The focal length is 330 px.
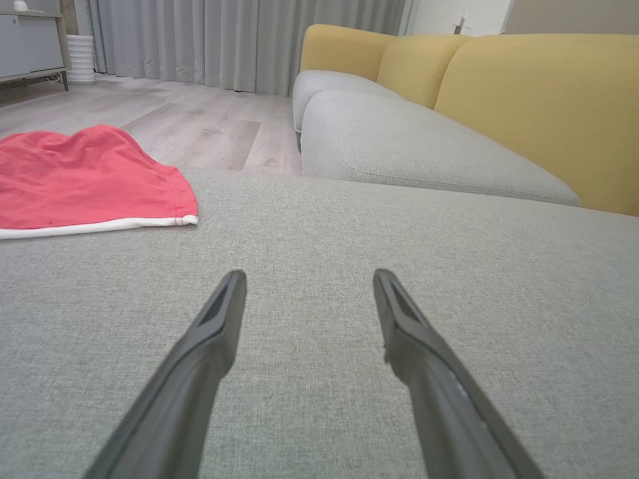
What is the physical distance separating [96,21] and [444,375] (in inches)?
170.99

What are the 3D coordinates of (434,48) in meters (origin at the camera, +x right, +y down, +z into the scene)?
(0.595, -0.991, 1.730)

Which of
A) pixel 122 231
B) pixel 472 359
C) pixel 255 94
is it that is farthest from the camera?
pixel 255 94

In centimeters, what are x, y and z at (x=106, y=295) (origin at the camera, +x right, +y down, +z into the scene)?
(-13.5, 3.5, 19.7)

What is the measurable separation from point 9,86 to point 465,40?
3099 mm

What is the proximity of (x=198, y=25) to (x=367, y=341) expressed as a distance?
12.985 ft

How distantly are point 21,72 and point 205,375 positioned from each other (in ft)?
9.392

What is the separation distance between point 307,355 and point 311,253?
0.099 m

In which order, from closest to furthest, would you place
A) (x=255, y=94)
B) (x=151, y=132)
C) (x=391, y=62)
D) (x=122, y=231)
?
(x=122, y=231)
(x=151, y=132)
(x=391, y=62)
(x=255, y=94)

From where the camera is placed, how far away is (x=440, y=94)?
159.2 centimetres

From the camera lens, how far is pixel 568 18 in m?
1.289

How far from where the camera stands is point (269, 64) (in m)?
3.483

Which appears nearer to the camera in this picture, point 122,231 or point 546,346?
point 546,346

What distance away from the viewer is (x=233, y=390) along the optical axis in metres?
0.158

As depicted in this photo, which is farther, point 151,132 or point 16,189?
point 151,132

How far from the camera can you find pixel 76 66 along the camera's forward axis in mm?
2630

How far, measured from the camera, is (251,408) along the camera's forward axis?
0.502 feet

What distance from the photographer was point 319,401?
0.161 meters

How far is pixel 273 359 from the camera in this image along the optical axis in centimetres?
17.6

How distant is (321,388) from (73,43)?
351.1cm

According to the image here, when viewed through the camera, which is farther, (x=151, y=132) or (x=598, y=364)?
(x=151, y=132)

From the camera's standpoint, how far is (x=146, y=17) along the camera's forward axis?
314.6 centimetres

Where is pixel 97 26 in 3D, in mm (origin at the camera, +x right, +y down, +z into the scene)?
(-2197, -2115, 3118)
